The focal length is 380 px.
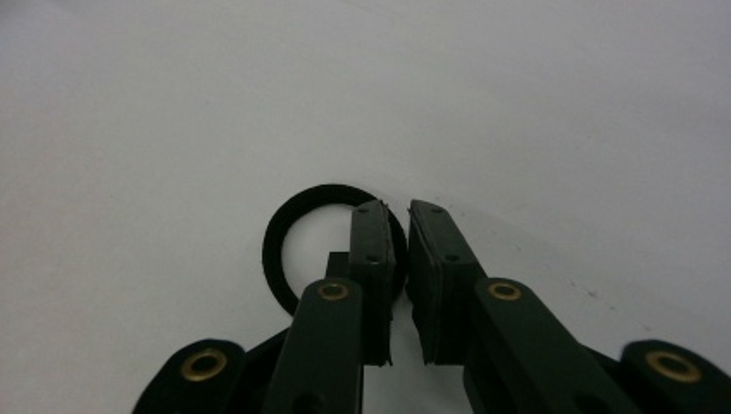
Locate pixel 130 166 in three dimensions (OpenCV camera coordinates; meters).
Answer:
(-0.092, -0.016, 0.146)

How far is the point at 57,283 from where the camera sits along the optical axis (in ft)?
0.416

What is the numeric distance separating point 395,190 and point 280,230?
4.1 centimetres

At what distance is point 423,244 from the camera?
0.269 ft

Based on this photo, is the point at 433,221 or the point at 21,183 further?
the point at 21,183

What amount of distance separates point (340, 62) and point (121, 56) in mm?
108

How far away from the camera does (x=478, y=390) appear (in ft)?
0.218

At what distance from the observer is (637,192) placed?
117 millimetres

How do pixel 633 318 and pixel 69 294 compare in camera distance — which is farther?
pixel 69 294

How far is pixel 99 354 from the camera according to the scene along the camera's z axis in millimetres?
114

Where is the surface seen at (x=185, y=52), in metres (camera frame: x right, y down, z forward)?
(-0.083, -0.071, 0.172)

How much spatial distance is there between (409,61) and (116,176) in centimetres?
12.4

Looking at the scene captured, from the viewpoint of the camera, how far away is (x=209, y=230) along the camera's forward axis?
12.9 cm

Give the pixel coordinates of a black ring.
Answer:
[295,226]

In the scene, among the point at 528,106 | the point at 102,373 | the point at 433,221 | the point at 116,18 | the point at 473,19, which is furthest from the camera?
the point at 116,18

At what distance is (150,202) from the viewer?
0.449 feet

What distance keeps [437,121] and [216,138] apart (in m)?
0.085

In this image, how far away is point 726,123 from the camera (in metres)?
0.125
